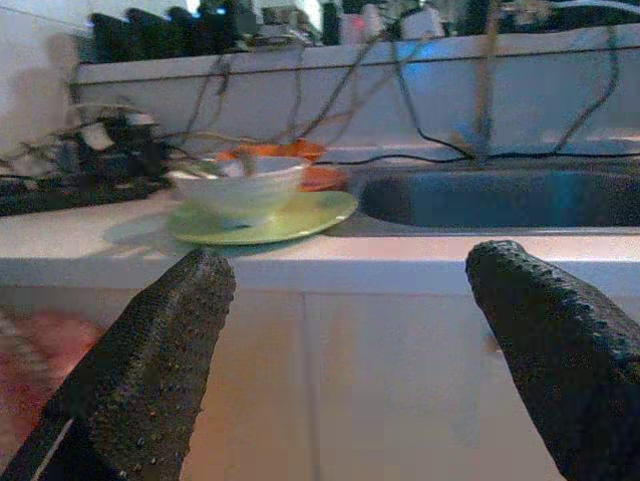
(1) Compute the depth of the surface at x=268, y=298 in camera coordinates. Give it in centimeters. Answer in a sentence.
Solution: The surface at x=268, y=298 sits about 41.7 centimetres away.
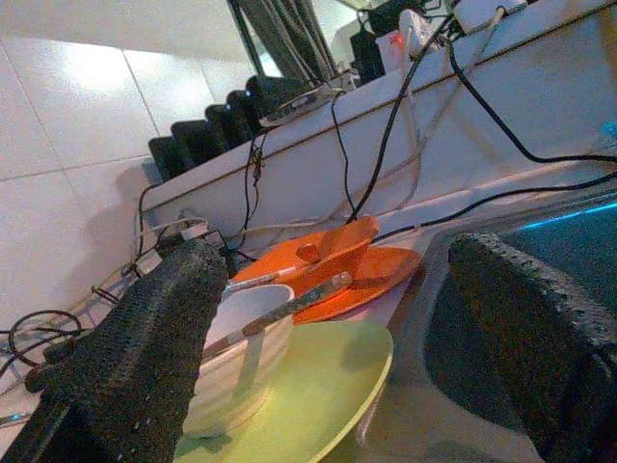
(2) Compute the depth of the surface at x=65, y=164 in camera coordinates. Give it in centimeters. Answer in a sentence.
Solution: The surface at x=65, y=164 sits about 77.3 centimetres away.
